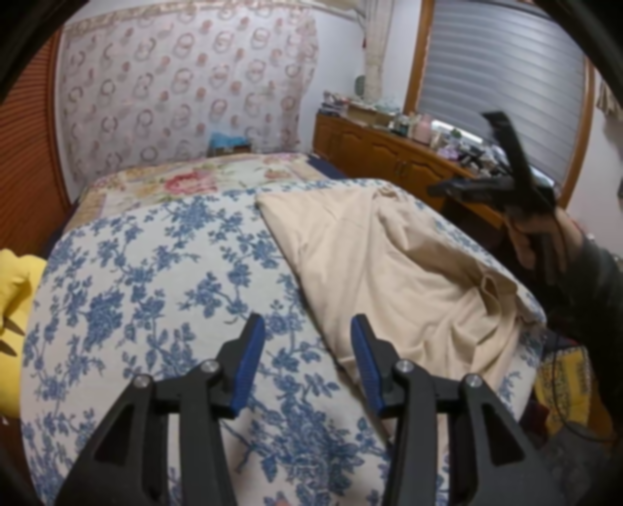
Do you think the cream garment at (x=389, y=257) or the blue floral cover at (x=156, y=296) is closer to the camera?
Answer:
blue floral cover
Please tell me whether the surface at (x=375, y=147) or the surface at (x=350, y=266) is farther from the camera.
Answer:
surface at (x=375, y=147)
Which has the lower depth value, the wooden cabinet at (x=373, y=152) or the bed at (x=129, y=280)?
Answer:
bed
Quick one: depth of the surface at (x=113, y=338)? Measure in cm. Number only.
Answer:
14.6
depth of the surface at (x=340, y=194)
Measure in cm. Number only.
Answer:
39.2
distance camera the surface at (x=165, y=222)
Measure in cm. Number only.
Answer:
28.1
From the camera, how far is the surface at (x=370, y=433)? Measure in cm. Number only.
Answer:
12.9
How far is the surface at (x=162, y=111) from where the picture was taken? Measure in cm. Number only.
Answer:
135.5
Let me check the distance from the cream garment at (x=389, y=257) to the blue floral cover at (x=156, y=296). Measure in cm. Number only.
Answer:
25.9
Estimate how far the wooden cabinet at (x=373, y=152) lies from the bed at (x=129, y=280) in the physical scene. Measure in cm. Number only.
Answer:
176.8
